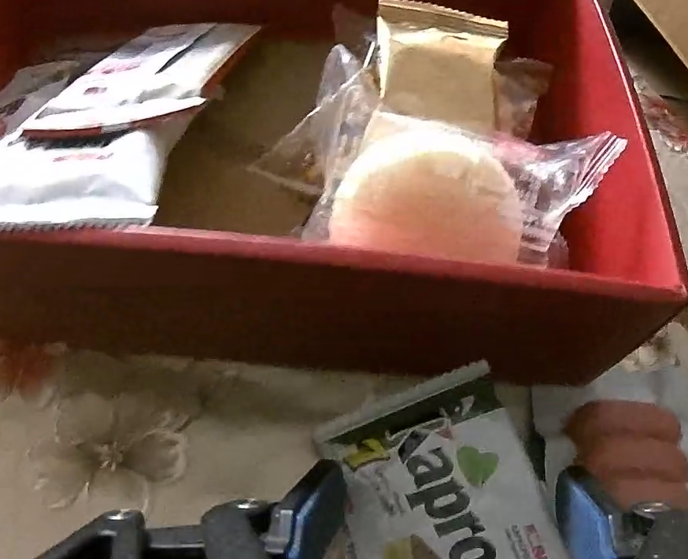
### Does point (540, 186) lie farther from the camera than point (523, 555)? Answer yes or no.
yes

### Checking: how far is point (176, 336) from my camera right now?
176 mm

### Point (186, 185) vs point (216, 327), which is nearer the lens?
point (216, 327)

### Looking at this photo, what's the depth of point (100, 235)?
132 mm

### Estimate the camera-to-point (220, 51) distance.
208 mm

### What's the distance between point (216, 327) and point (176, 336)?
17 mm

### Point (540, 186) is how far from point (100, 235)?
117 mm

